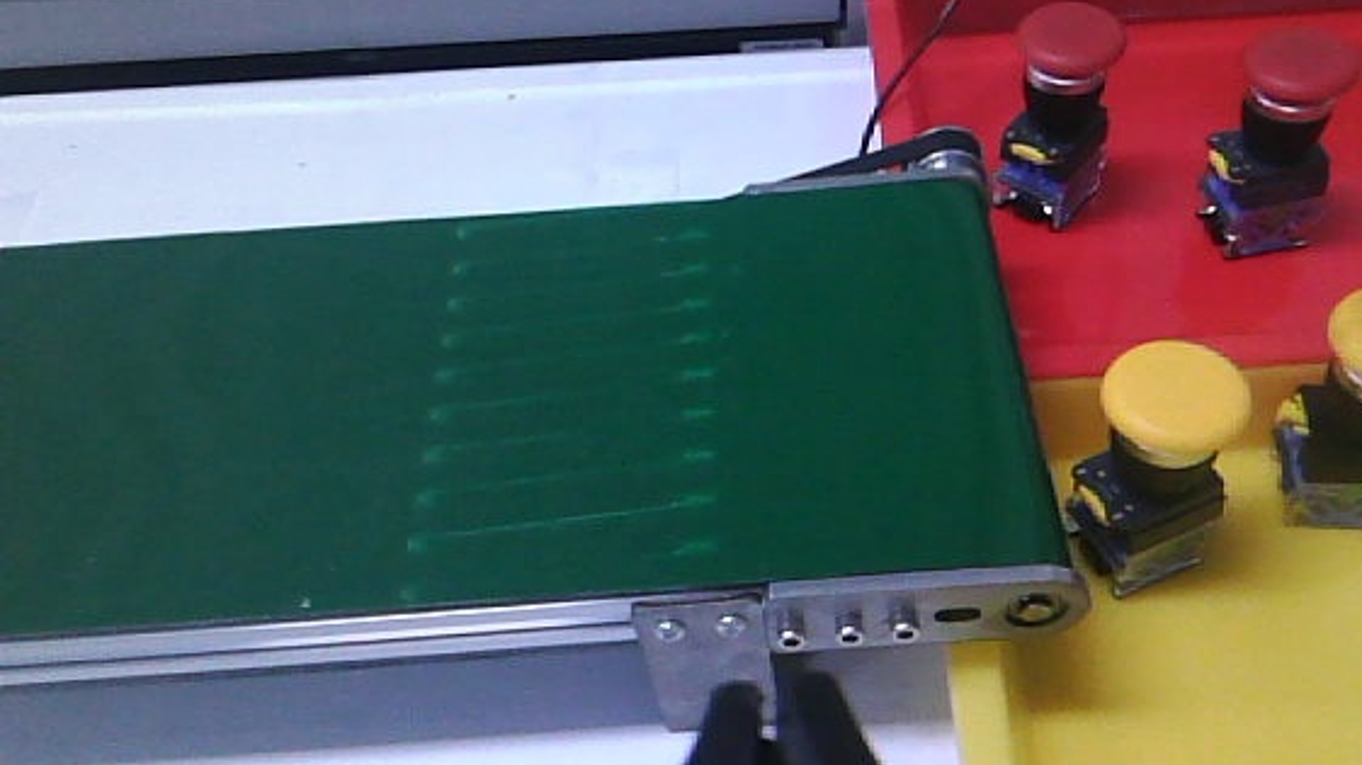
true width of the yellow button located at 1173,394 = 3.5 centimeters.
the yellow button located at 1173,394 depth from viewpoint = 31.4 centimeters.
